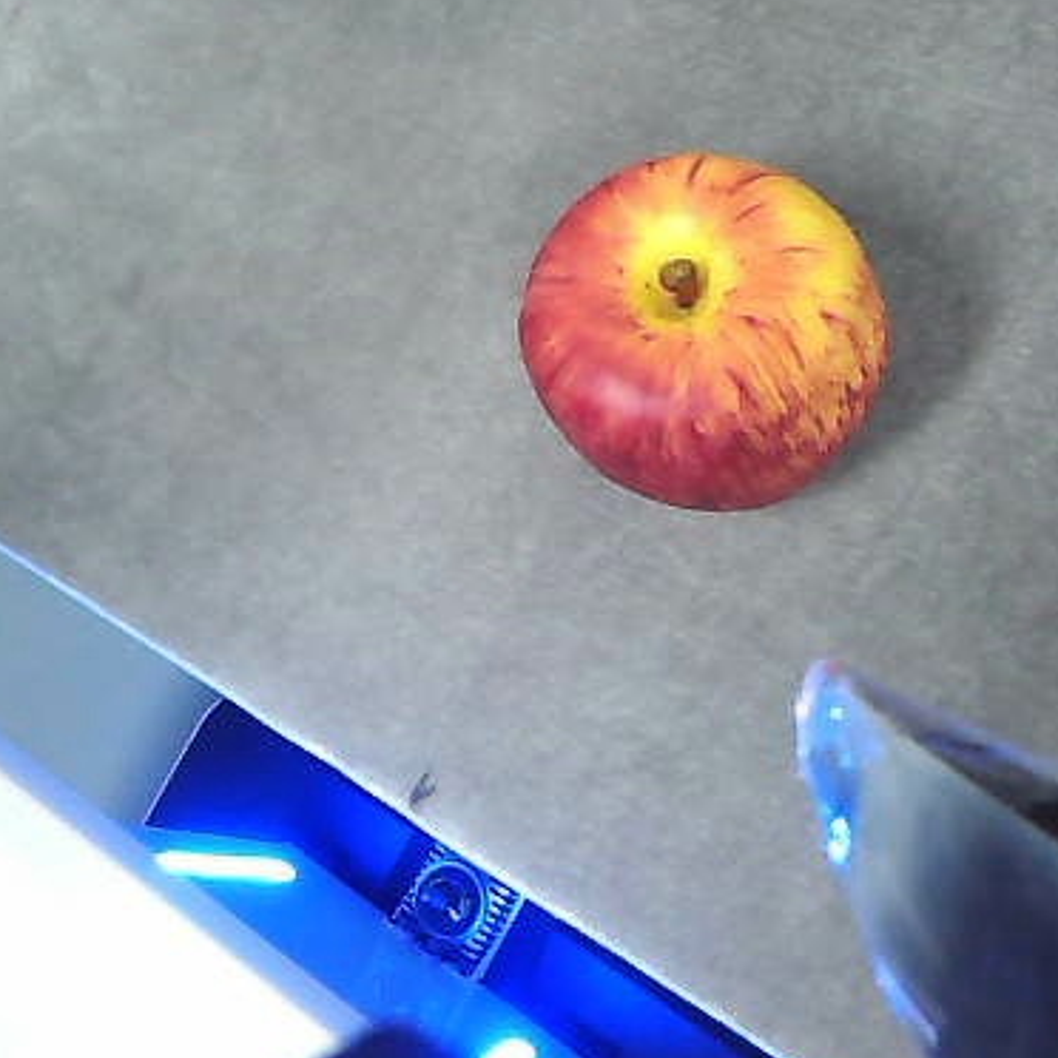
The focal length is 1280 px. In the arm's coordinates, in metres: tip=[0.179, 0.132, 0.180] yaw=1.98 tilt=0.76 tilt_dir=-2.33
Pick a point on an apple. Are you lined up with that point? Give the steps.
Apple: pixel (706, 331)
Spot straight below the gripper: (634, 793)
Error right in the picture ≈ 0.029 m
Error up in the picture ≈ 0.081 m
Picture right, in the arm's axes = (cos(yaw), sin(yaw)) = (cos(1.98), sin(1.98)) = (-0.398, 0.917)
Picture up, in the arm's axes = (-sin(yaw), cos(yaw)) = (-0.917, -0.398)
Move = error right × picture right + error up × picture up = 0.029 × (-0.398, 0.917) + 0.081 × (-0.917, -0.398) = (-0.086, -0.006) m
Target = tip + move = (0.179, 0.132) + (-0.086, -0.006) = (0.093, 0.126) m
Length of the move = √((-0.086)² + (-0.006)²) = 0.086 m
Lined up (within 0.02 m)? 0.086 ≥ 0.02, so no
